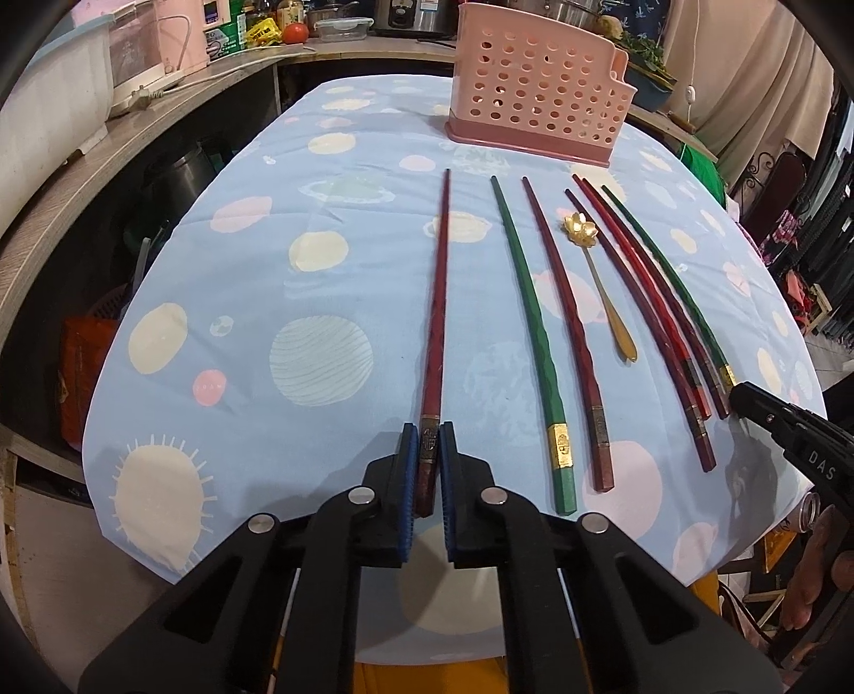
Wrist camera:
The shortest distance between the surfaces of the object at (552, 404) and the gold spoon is 4.2 cm.
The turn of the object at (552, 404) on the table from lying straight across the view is 85 deg.
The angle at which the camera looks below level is 59 deg.
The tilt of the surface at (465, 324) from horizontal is 0 deg.
